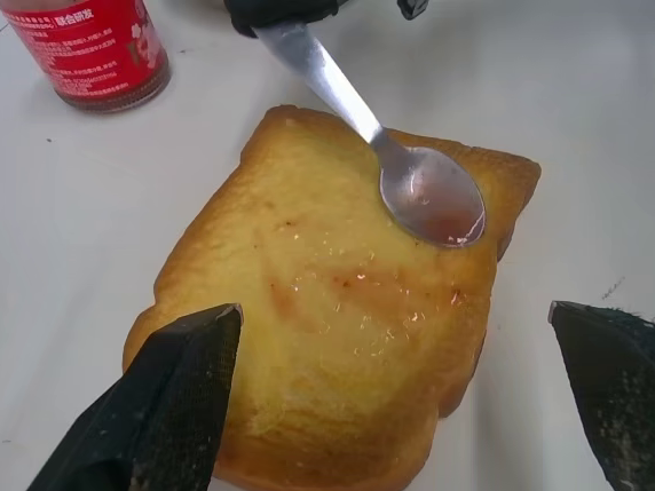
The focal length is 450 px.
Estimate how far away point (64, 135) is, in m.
0.229
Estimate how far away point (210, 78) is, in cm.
25.2
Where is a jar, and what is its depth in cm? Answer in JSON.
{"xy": [99, 50], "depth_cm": 20.5}
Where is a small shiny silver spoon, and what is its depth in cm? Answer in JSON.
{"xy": [432, 197], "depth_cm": 15.3}
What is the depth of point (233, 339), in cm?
9.8
